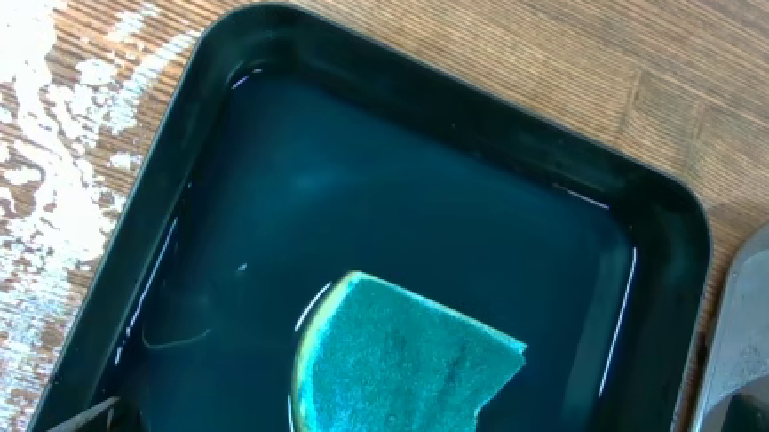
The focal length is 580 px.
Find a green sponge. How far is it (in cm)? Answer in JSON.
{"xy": [404, 365], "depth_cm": 18.3}
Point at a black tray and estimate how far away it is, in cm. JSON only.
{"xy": [336, 162], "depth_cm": 21.3}
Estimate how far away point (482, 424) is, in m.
0.217
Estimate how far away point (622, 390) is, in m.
0.221
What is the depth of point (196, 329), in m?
0.194
